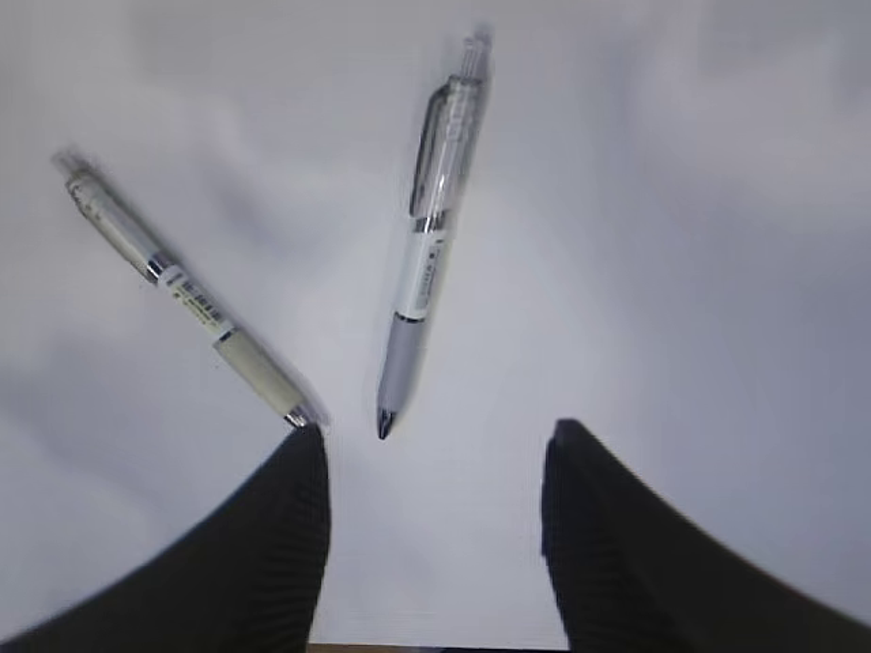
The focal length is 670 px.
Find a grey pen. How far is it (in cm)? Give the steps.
Pixel: (428, 264)
Edges: (377, 424), (474, 33)
Apparent size = √((474 − 377)² + (424 − 33)²) = 403 px
True size ≈ 14.4 cm
Depth = focal length × true size ÷ apparent size = 670 × 14.4 ÷ 403 = 23.9 cm
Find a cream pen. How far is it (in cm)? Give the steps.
Pixel: (185, 298)
Edges: (56, 157), (309, 423)
Apparent size = √((309 − 56)² + (423 − 157)²) = 367 px
True size ≈ 14.7 cm
Depth = focal length × true size ÷ apparent size = 670 × 14.7 ÷ 367 = 26.8 cm
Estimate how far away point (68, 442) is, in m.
0.32
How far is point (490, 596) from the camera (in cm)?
28.3
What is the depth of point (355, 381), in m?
0.26
